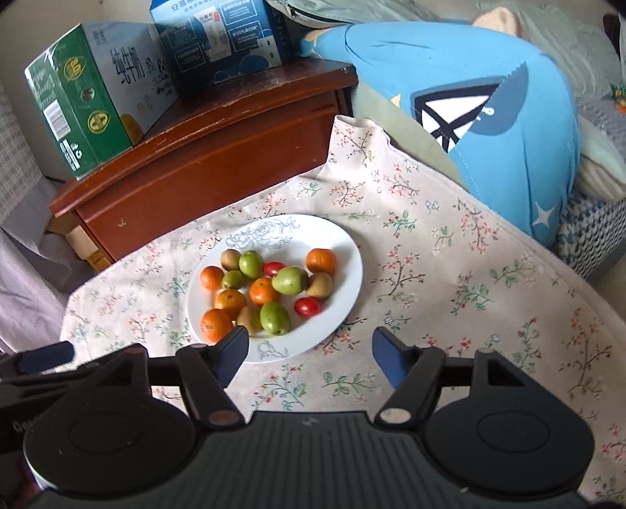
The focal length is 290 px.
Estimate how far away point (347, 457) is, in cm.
4.5
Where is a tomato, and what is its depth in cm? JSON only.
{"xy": [305, 306], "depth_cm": 27.8}
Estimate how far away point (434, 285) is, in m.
0.279
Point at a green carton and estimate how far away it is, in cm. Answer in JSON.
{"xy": [101, 85], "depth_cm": 23.8}
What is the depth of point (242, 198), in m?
0.440
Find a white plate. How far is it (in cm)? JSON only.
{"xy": [285, 239], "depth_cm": 37.0}
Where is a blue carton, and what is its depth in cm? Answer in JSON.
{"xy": [214, 41], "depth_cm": 42.4}
